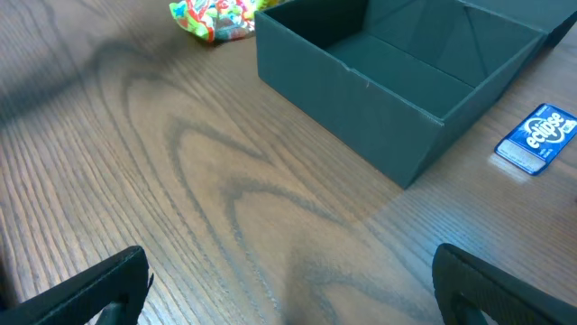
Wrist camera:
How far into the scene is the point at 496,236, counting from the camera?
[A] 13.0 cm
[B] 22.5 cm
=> B
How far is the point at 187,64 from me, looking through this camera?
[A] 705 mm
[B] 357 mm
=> B
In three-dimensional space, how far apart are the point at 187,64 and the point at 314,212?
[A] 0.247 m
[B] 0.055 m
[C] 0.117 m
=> A
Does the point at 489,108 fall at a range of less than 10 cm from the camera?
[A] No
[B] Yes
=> A
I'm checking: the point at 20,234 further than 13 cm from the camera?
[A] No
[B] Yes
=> B
